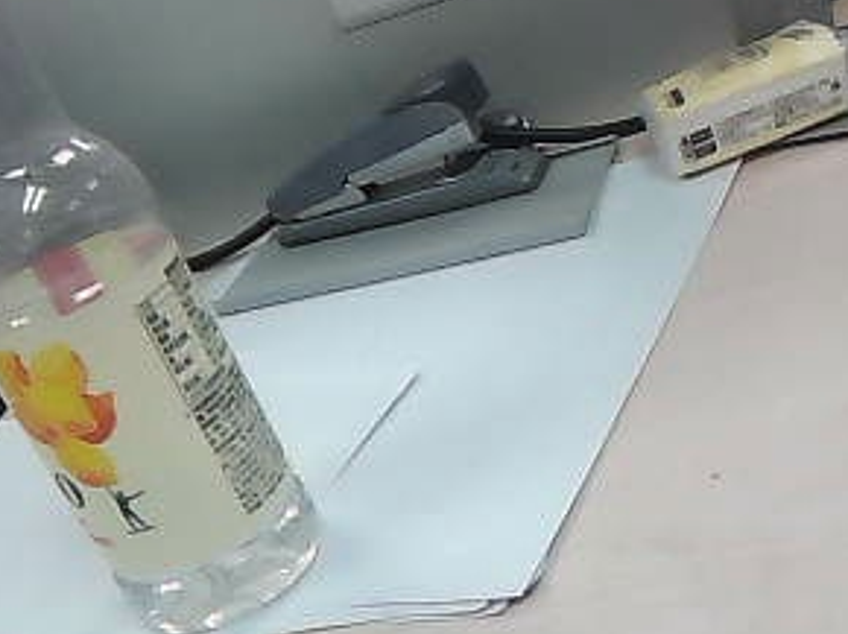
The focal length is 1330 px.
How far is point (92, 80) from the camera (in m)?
0.66
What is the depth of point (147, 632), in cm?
41.5
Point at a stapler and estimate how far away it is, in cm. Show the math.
Pixel: (422, 162)
Edge pixels: (388, 106), (418, 219)
Apparent size = sqrt((418 - 388)^2 + (219 - 106)^2) = 117 px
Real size ≈ 5.2 cm
Distance from the camera = focal length * real size / apparent size = 1330 * 5.2 / 117 = 59.1 cm
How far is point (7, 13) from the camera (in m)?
0.64
